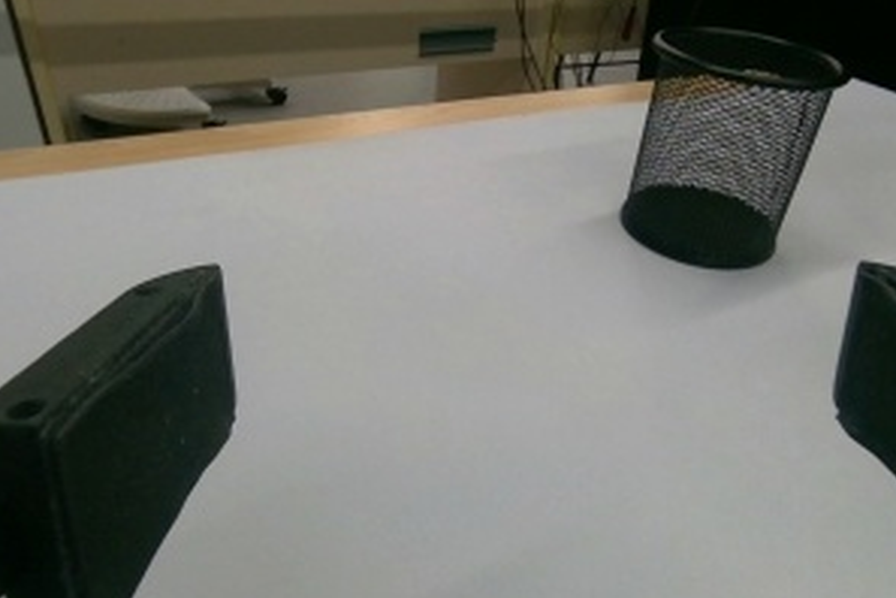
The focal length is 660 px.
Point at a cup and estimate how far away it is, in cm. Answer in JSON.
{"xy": [743, 89], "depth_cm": 28.2}
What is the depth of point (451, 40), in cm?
158.5
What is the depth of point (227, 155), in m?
0.396
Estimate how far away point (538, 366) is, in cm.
25.3
